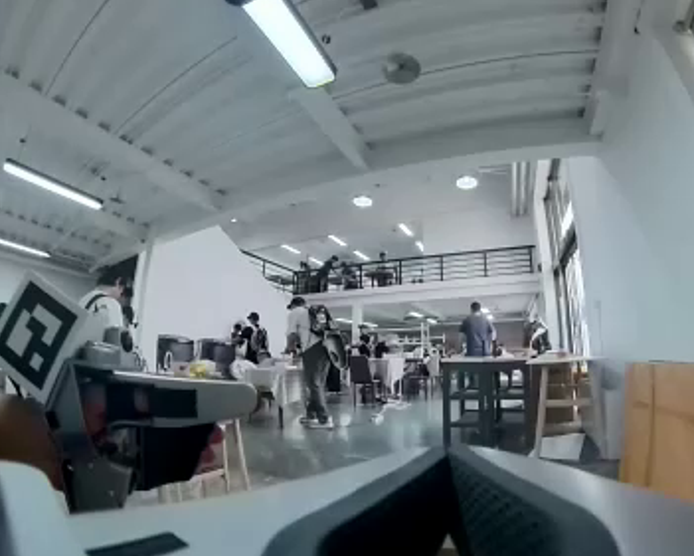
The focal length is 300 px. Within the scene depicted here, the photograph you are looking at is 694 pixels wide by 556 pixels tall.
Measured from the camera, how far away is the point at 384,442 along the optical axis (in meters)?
2.649

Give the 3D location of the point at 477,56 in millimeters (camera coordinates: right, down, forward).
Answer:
(715, -1427, 1519)

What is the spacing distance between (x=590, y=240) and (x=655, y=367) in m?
1.675

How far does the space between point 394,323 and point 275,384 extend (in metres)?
2.907

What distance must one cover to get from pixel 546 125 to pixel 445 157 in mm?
858

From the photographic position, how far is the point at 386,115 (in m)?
2.193

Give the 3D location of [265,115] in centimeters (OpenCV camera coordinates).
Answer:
(-69.1, -126.5, 230.7)

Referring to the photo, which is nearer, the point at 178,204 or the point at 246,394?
the point at 246,394

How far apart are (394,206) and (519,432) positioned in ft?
14.438

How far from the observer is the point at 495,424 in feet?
7.468

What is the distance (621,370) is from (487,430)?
1241mm

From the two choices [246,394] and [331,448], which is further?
[331,448]

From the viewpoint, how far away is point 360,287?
238.99 inches

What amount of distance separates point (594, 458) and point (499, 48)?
2875 mm

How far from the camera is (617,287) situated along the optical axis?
1588 millimetres

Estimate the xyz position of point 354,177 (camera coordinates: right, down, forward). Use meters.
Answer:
(0.045, -0.885, 2.612)

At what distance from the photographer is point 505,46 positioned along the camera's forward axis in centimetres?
139.3

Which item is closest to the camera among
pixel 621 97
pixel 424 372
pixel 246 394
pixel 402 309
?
pixel 246 394

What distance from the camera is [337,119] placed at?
218.5 centimetres

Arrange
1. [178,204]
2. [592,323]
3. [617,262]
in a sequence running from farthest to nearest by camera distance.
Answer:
[178,204], [592,323], [617,262]

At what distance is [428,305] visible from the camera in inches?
217.12

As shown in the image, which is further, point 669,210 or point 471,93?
point 471,93

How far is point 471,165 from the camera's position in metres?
2.230
